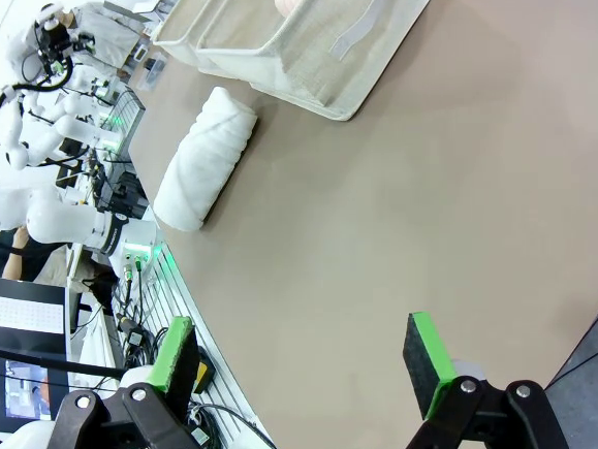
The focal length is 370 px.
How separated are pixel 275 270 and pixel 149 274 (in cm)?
72.8

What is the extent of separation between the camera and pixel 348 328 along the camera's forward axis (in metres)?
0.335

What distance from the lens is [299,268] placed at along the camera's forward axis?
1.318ft

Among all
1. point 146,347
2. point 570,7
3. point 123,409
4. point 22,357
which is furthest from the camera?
point 146,347

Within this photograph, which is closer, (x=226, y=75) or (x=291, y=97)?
(x=291, y=97)

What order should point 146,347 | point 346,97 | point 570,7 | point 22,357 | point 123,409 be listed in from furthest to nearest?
point 146,347 → point 22,357 → point 346,97 → point 570,7 → point 123,409

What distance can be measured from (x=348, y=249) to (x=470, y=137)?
15.5cm

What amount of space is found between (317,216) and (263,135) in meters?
0.184

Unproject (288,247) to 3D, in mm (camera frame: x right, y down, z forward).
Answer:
(-12, 26, 424)

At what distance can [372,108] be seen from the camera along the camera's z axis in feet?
1.275

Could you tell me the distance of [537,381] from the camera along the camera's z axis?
0.674 ft

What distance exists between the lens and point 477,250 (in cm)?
26.8

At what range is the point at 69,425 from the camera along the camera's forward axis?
74mm

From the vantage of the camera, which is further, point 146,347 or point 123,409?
point 146,347

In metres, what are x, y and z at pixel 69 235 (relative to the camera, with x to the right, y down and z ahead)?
(-0.621, 0.029, 0.888)

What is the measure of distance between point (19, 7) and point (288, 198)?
199.84 inches

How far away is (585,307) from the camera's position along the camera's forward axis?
197 millimetres

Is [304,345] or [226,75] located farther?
[226,75]

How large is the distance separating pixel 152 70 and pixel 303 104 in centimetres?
198.4

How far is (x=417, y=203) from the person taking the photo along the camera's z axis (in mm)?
319

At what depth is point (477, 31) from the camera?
0.312m

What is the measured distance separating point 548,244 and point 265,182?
13.77 inches

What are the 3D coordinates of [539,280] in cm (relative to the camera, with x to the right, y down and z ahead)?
(17.0, 3.9, 22.7)
